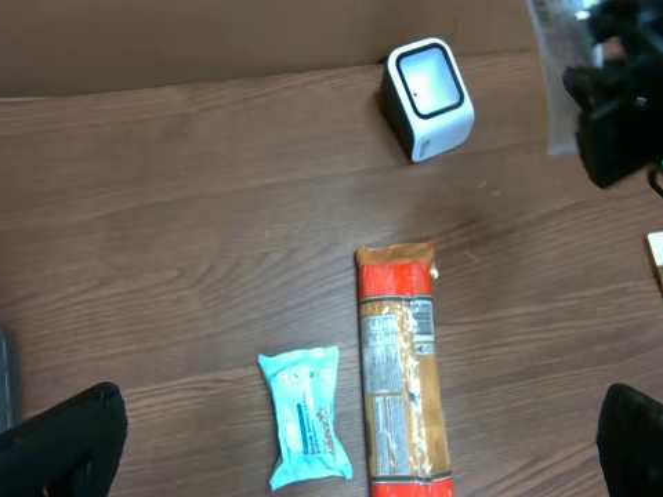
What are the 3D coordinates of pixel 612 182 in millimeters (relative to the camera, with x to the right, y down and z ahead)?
(197, -46, 302)

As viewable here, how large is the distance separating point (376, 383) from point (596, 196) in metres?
0.400

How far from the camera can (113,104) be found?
593mm

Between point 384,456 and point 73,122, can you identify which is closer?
point 384,456

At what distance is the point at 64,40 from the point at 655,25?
585 mm

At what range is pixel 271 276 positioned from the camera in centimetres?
52.8

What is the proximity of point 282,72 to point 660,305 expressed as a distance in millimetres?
588

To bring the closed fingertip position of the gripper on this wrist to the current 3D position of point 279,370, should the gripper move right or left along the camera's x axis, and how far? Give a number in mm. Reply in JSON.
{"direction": "left", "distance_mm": 58}

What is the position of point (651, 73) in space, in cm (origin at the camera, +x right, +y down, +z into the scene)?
(19.1, -10.5, 25.6)

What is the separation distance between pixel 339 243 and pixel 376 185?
94 mm

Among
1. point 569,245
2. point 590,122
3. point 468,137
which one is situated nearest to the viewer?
point 590,122

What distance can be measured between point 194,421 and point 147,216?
243 millimetres

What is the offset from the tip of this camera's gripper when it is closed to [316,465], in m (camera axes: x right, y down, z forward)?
(-0.018, 0.180, 0.345)

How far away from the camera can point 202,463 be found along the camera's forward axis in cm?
45.9

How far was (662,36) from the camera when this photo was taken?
0.245 m

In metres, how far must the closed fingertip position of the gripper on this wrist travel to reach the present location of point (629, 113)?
0.279

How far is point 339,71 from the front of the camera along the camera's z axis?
0.634 metres

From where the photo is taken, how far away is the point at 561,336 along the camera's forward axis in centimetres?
52.4

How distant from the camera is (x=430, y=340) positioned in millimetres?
479

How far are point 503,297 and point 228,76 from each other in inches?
18.38

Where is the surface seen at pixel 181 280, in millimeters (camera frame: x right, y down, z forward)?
(-170, 37, 520)

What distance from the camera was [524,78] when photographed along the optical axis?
0.653 metres

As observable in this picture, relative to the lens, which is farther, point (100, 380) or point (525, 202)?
point (525, 202)

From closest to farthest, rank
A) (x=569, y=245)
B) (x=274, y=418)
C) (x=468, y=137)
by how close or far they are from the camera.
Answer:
(x=274, y=418), (x=569, y=245), (x=468, y=137)

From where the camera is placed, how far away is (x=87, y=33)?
1.743ft

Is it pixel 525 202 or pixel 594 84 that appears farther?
pixel 525 202

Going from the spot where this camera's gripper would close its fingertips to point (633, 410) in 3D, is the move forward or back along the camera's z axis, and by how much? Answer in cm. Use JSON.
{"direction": "back", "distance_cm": 1.8}
